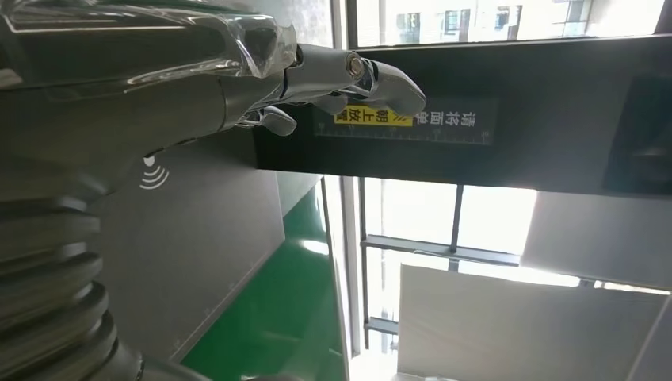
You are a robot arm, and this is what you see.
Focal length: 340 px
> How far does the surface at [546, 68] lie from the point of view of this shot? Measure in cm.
29.4 cm, roughly.
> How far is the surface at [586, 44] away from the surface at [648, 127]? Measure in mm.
I get 88 mm.
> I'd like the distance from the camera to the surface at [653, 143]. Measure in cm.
Somewhere near 28.9 cm.
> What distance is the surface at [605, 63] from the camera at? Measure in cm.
Around 28.0 cm.
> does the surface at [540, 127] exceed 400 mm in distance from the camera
Nope
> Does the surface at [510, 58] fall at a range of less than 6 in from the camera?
Nope
